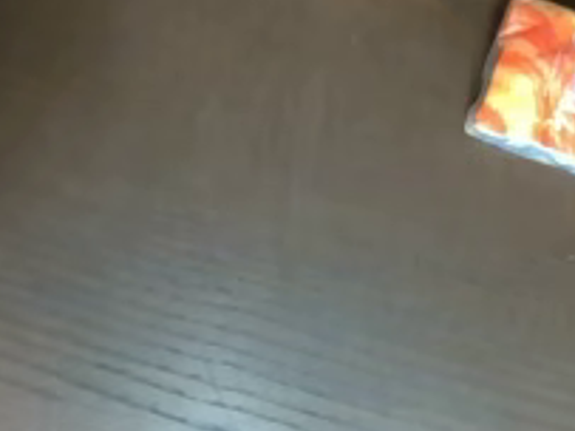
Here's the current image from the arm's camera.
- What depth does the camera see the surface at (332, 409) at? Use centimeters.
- 36.5 cm or so.
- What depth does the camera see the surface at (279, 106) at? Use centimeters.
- 36.3 cm or so.
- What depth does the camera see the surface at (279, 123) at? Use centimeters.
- 36.3 cm or so.
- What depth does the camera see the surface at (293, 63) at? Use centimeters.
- 36.2 cm or so.
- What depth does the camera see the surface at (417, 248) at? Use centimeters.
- 35.9 cm or so.
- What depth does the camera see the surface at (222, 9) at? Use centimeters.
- 36.4 cm or so.
